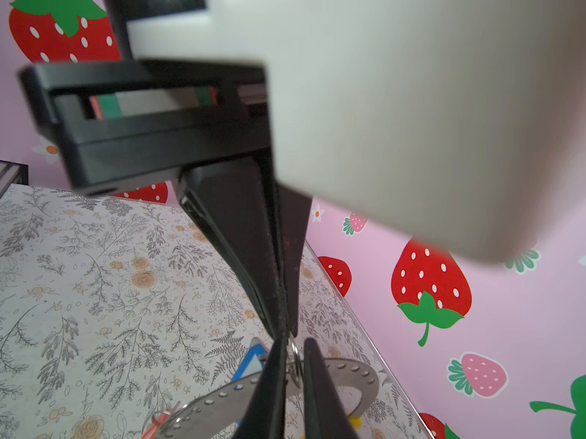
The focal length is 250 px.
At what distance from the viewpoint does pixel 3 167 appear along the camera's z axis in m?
0.521

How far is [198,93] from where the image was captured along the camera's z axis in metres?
0.069

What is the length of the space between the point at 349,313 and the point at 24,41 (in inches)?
34.35

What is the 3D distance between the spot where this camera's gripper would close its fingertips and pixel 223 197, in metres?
0.062

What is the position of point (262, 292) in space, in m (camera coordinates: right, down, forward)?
(-0.011, 0.025, 0.092)

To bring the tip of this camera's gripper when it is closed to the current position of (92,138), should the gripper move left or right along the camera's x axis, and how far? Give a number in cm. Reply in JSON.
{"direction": "left", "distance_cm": 4.7}

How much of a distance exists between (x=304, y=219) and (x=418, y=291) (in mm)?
569

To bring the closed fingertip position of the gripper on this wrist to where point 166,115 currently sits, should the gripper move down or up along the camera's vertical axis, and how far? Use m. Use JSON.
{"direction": "up", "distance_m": 0.074}

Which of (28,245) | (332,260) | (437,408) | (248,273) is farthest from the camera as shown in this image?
(332,260)

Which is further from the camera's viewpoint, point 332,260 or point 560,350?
point 332,260

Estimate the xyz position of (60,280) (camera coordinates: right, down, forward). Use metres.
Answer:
(-0.373, 0.092, 0.400)

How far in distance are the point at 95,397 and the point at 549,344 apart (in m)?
0.657

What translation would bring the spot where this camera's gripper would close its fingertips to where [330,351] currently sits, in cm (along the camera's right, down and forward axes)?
(8.2, 21.5, 43.6)

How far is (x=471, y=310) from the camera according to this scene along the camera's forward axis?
47.8 cm

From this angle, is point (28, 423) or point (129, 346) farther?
point (129, 346)

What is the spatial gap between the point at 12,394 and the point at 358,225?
27.16 inches

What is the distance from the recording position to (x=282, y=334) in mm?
103

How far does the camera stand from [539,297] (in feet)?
1.334

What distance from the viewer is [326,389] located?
0.227ft

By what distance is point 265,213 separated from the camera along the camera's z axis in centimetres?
8.4

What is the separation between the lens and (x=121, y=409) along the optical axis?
12.31 inches

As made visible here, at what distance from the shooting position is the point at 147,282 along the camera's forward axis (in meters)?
0.464

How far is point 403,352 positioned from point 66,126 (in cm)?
67.0

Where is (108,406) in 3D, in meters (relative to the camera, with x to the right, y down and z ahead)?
(-0.228, 0.217, 0.310)

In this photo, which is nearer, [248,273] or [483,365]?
[248,273]

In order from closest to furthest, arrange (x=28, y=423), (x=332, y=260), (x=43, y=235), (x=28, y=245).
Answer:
(x=28, y=423) → (x=28, y=245) → (x=43, y=235) → (x=332, y=260)

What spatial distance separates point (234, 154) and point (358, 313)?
0.686 metres
